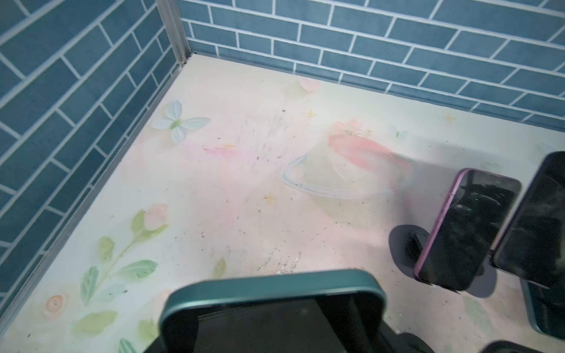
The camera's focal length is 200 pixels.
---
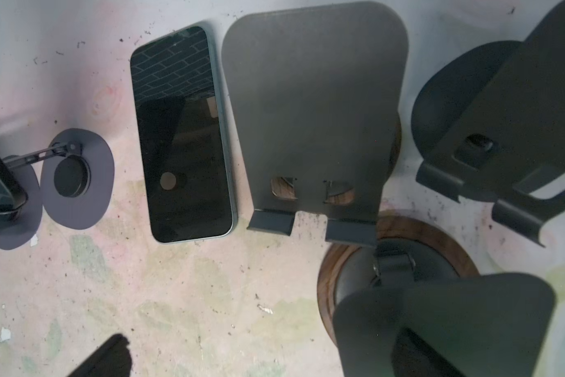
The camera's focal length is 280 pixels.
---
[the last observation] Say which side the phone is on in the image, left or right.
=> left
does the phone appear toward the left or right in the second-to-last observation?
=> right
